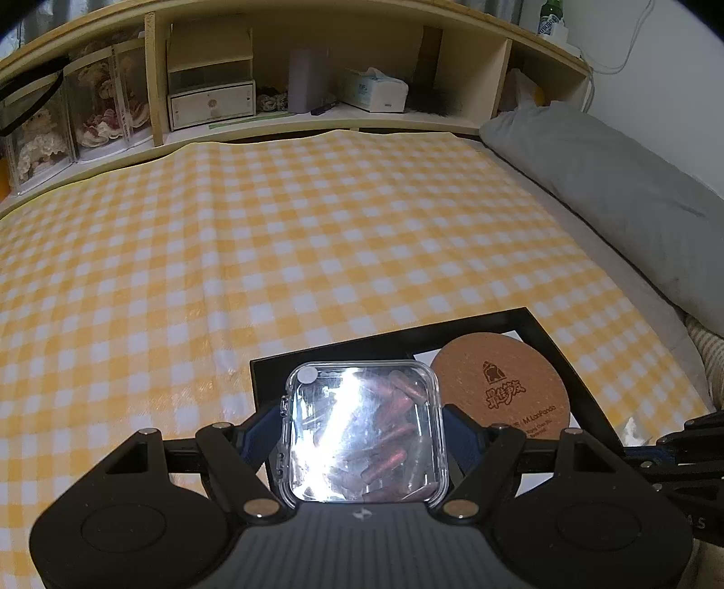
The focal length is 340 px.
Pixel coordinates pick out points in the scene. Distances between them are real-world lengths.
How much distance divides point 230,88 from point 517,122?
58.2 centimetres

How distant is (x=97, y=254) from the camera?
0.964 feet

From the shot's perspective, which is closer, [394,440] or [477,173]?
[394,440]

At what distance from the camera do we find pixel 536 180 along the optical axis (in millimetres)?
545

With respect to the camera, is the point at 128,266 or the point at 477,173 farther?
the point at 477,173

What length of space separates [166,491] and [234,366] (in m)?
0.198

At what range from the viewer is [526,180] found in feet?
1.834

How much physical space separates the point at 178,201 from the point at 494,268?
1.299ft

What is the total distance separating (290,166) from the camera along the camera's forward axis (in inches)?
17.55

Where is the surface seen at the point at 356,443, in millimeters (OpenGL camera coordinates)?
(-2, -43, -126)

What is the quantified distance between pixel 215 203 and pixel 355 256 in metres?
0.191

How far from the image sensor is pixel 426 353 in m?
0.218

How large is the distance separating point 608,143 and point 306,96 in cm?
62.0

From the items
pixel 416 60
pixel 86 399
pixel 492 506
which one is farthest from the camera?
pixel 416 60

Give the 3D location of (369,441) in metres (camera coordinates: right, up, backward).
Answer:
(0.003, -0.043, -0.126)

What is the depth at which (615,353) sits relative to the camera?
299 millimetres

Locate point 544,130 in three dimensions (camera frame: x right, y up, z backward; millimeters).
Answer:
(375, 411, -529)

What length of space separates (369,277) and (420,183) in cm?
22.3

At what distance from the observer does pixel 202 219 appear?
0.341 metres

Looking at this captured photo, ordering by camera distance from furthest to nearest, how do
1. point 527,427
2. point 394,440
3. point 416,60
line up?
point 416,60
point 527,427
point 394,440

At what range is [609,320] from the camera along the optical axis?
333 millimetres

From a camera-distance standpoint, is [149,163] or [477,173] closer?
[149,163]

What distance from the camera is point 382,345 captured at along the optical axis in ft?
0.685
